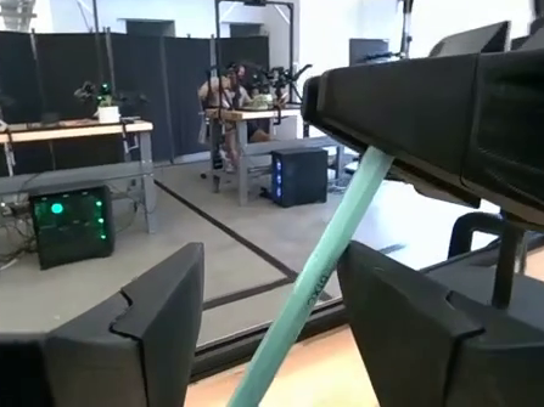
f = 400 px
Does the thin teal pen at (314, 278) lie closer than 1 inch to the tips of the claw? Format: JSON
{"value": true}

